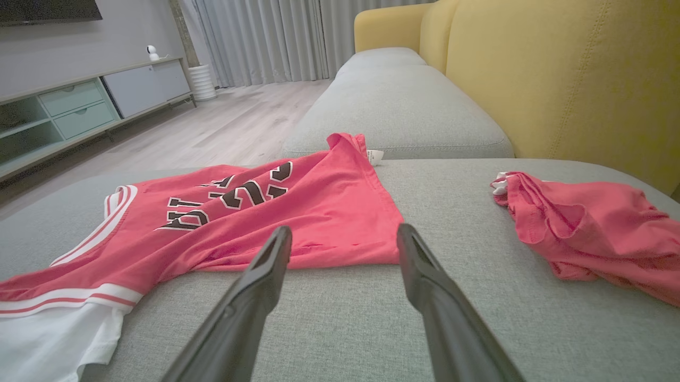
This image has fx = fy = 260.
Does this frame include the jersey? Reply YES or NO. Answer: YES
Camera distance of the spot at column 163, row 140? Give it in centimeters. Answer: Depth: 194.5 cm.
